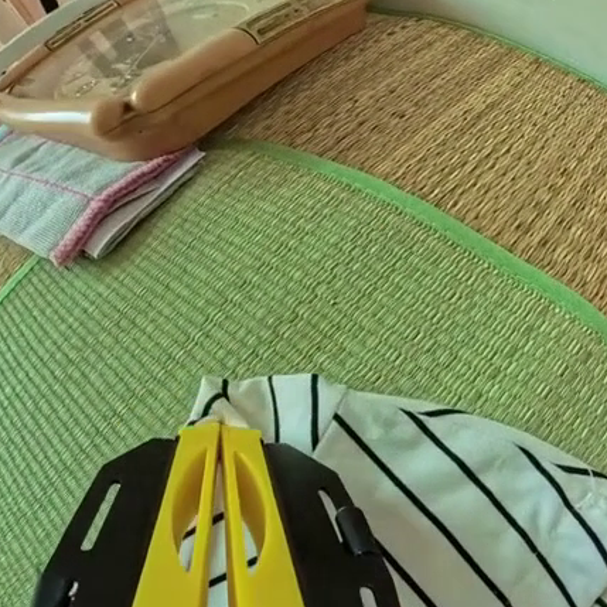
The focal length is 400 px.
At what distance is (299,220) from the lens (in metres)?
0.25

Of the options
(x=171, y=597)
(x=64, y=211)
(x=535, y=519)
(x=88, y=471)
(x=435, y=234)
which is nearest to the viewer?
(x=171, y=597)

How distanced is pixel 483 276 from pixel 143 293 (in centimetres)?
19.4

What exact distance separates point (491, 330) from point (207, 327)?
14.7 centimetres

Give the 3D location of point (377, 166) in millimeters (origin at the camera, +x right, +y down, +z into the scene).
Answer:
(50, -92, 266)

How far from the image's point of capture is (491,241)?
220 millimetres

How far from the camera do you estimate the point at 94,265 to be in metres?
0.26

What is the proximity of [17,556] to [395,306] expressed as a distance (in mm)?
250

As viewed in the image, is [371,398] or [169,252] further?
[169,252]

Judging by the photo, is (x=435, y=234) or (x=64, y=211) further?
(x=64, y=211)

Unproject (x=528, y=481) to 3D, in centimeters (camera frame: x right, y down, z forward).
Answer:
(9.6, 6.4, 14.0)

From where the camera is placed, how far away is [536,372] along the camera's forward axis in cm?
17.5

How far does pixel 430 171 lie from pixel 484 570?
226mm

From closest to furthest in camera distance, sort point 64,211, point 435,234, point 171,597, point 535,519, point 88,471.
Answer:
1. point 171,597
2. point 535,519
3. point 88,471
4. point 435,234
5. point 64,211

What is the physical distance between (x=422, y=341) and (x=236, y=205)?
0.481 feet

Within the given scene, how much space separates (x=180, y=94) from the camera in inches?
10.67

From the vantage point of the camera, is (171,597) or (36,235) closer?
(171,597)

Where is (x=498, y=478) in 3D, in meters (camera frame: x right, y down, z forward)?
(0.083, 0.064, 0.143)

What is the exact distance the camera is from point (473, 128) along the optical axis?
0.920ft

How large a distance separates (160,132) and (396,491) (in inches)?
11.06

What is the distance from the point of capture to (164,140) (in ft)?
0.94

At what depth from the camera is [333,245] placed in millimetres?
232

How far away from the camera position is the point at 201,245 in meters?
0.25
